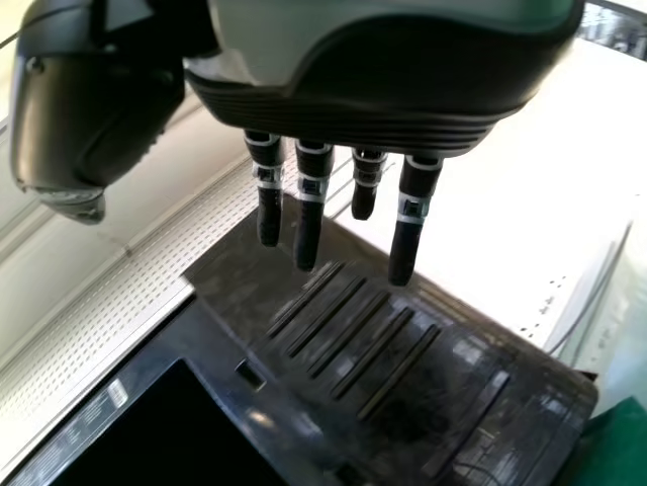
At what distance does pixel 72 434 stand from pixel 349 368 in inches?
8.29

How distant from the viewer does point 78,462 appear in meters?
0.180

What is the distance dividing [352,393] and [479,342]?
68mm

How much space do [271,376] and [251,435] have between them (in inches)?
1.85

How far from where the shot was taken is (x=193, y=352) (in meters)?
0.232

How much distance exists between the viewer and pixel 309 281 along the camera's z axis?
0.716 ft

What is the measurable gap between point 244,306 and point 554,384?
0.584 feet

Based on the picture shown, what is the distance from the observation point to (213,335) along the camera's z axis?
0.781ft

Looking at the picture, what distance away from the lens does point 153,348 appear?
0.235 m

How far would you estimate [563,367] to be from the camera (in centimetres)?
15.3

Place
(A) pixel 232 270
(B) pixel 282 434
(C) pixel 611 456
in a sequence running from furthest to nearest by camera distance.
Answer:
(A) pixel 232 270
(B) pixel 282 434
(C) pixel 611 456

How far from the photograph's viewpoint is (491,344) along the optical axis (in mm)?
168

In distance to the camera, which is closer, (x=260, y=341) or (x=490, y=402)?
(x=490, y=402)

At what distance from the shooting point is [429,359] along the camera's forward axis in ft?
0.566

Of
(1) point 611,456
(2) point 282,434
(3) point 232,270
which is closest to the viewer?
(1) point 611,456

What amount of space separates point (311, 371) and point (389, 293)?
0.060 m

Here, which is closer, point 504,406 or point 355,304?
point 504,406

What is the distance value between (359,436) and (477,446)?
2.20 inches

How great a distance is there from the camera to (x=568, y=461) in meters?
0.124

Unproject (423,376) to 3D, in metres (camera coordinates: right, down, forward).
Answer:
(0.042, 0.077, 0.168)

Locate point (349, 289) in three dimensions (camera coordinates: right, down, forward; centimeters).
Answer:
(0.7, 4.0, 20.8)

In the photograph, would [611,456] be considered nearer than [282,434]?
Yes

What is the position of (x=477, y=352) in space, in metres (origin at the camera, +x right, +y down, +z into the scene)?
(0.069, 0.066, 0.168)
